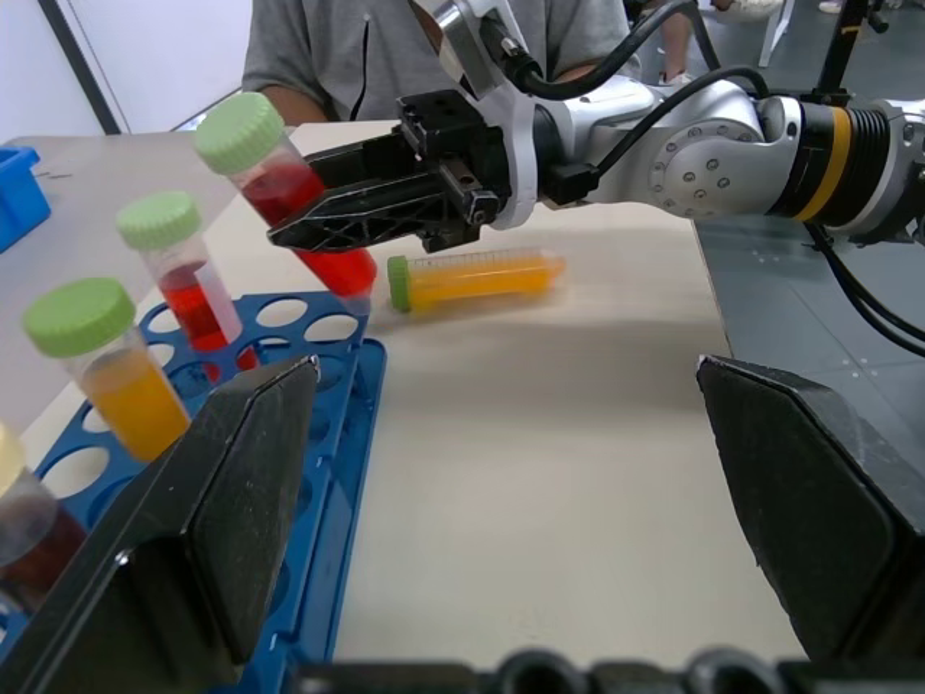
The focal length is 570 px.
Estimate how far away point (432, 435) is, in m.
0.29
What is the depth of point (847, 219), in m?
0.28
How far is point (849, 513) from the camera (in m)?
0.06
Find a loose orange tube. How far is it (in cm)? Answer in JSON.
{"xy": [471, 279], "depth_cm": 36.5}
